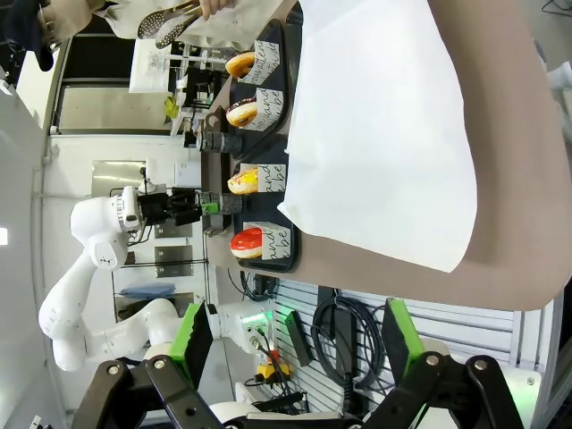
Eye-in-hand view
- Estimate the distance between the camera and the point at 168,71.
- 113.3 in
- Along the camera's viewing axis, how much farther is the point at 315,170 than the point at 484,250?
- 8.5 in
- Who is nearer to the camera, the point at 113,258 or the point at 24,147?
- the point at 113,258
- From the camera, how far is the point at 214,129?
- 40.3 in
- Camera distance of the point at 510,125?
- 8.9 in
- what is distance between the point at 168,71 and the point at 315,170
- 120.3 in
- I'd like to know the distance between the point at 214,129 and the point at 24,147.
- 118.1 in
